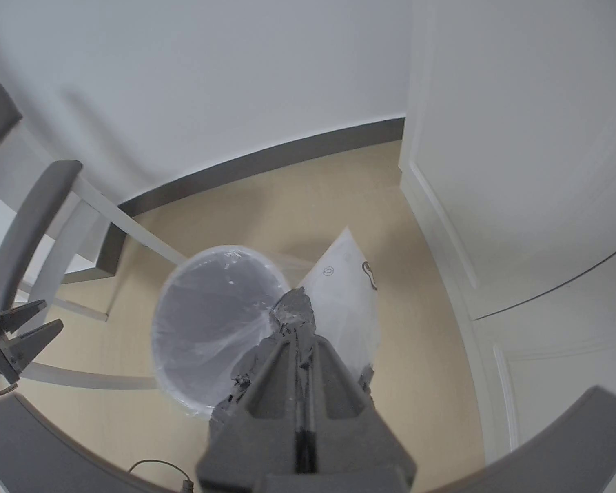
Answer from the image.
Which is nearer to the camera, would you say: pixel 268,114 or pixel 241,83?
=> pixel 241,83
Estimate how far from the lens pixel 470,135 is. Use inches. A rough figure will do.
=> approx. 9 inches
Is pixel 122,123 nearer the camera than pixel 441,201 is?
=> no
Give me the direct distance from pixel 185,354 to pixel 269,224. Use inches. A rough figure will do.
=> approx. 16 inches
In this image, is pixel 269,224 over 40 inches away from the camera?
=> no
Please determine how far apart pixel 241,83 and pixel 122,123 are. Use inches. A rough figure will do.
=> approx. 15 inches
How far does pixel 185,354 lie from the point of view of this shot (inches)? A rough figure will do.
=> approx. 11 inches
